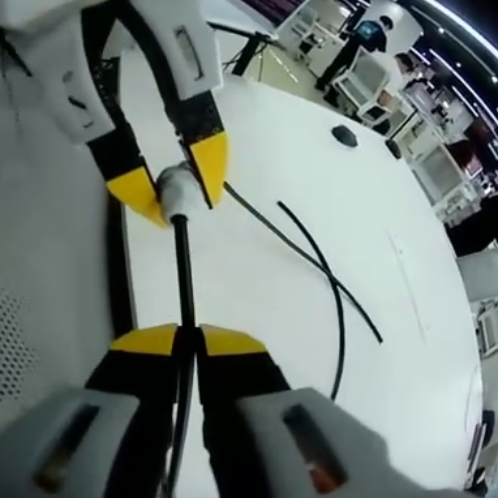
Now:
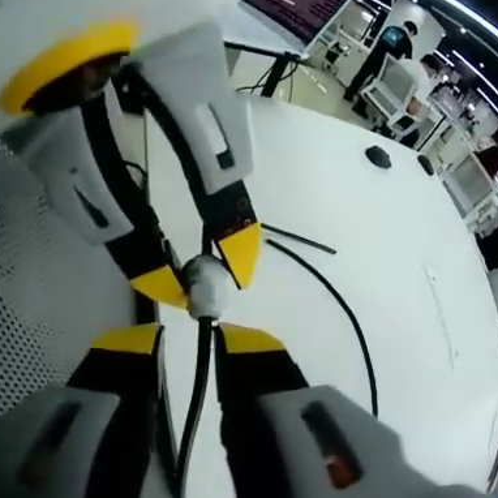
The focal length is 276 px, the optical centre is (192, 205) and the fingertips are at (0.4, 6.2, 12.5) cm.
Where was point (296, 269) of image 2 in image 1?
[261, 228]
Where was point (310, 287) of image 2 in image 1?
[275, 248]
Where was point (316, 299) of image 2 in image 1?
[281, 263]
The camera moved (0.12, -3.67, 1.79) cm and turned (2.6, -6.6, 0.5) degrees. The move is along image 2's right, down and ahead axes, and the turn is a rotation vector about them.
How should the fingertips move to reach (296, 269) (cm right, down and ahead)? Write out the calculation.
Match in image 1: (261, 228)
Lens distortion: too large to triangulate
Estimated depth ≈ 33.9 cm
Right of the camera ≈ 13.8 cm
Down from the camera ≈ 8.4 cm
From the fingertips = (right, down, depth) - fingertips = (13.8, 8.4, 33.9) - (0.4, 6.2, 12.5) = (13.4, 2.2, 21.4) cm
Is that point where the fingertips would close? no
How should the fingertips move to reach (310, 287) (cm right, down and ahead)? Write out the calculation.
Match in image 1: (275, 248)
Lens distortion: too large to triangulate
Estimated depth ≈ 32.7 cm
Right of the camera ≈ 15.6 cm
Down from the camera ≈ 10.8 cm
From the fingertips = (right, down, depth) - fingertips = (15.6, 10.8, 32.7) - (0.4, 6.2, 12.5) = (15.2, 4.6, 20.2) cm
Is that point where the fingertips would close? no
